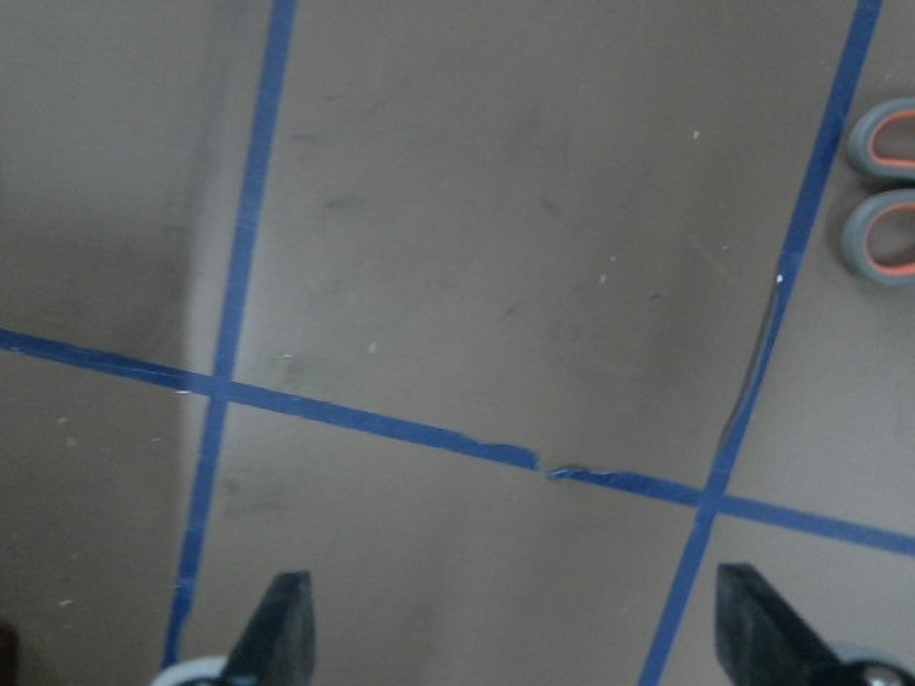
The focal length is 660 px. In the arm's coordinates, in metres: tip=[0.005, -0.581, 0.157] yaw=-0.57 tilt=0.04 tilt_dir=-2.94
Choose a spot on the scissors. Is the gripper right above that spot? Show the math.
Scissors: at (884, 167)
Where the gripper would land: (498, 425)
Offset right in the picture ≈ 0.164 m
Offset up in the picture ≈ 0.111 m
Picture right, in the arm's axes = (cos(yaw), sin(yaw)) = (cos(-0.57), sin(-0.57)) = (0.842, -0.540)
Picture up, in the arm's axes = (-sin(yaw), cos(yaw)) = (0.540, 0.842)
Move = offset right × picture right + offset up × picture up = 0.164 × (0.842, -0.540) + 0.111 × (0.540, 0.842) = (0.198, 0.005) m
New position = tip + move = (0.005, -0.581) + (0.198, 0.005) = (0.203, -0.576) m
Distance to move = √(0.198² + 0.005²) = 0.198 m
Lined up (within 0.02 m)? 0.198 ≥ 0.02, so no
